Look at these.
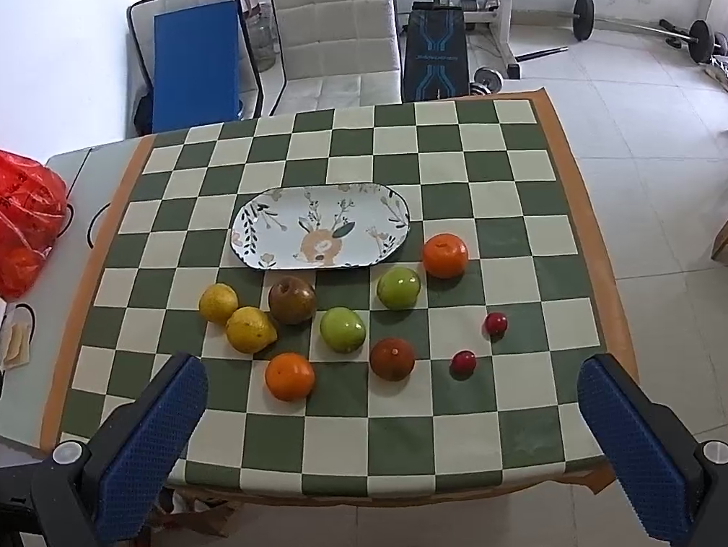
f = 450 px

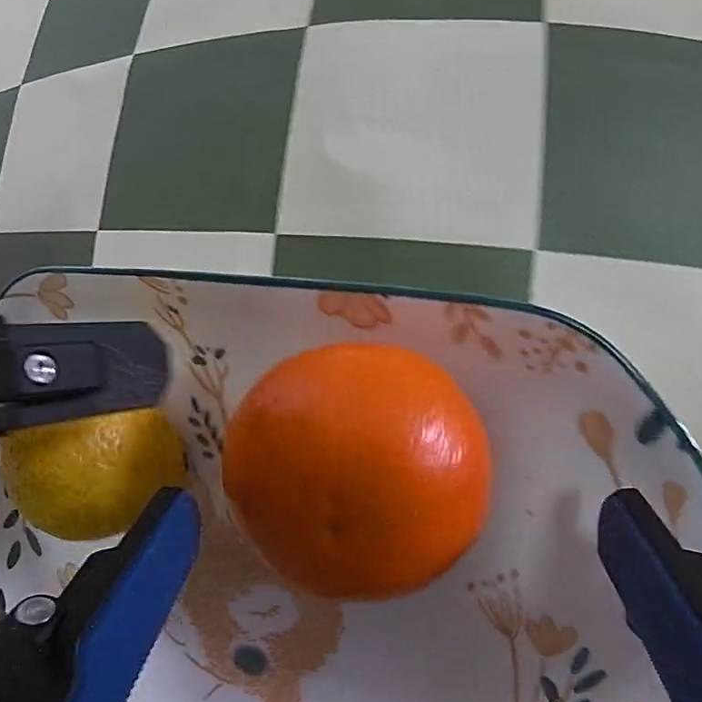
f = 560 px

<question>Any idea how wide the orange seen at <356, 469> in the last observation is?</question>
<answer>Somewhere near 6.0 cm.</answer>
